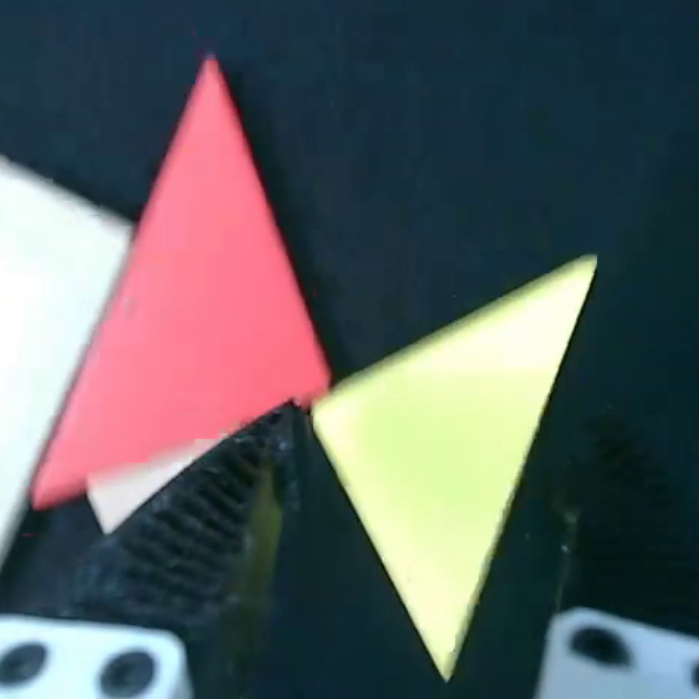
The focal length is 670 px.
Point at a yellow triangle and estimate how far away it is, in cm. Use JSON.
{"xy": [457, 432], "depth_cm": 15.0}
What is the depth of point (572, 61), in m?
0.14
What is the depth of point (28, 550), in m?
0.15
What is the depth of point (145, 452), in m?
0.14
